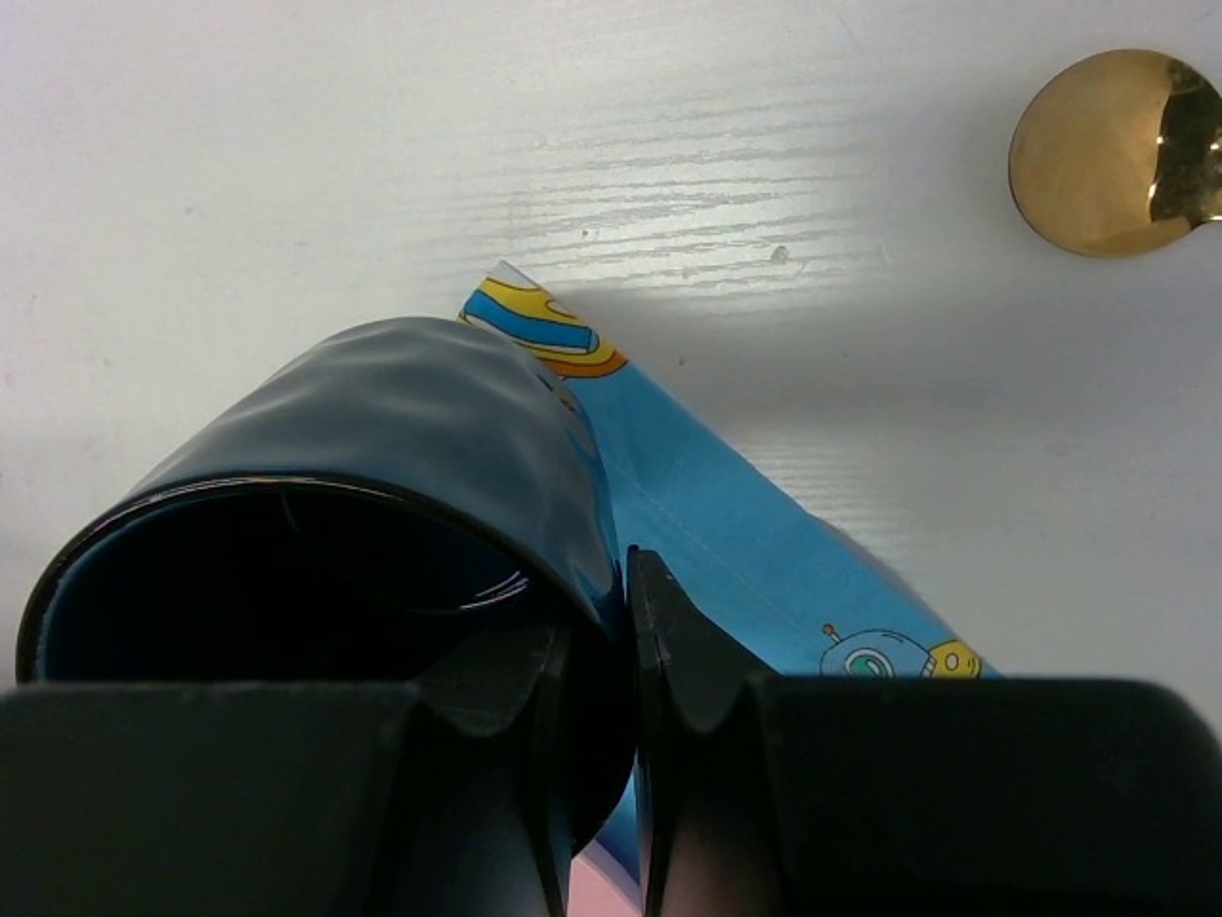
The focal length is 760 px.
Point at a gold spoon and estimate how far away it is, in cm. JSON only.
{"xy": [1117, 142], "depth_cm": 15.7}
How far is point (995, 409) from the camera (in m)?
0.189
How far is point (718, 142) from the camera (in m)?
0.192
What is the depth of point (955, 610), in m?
0.206
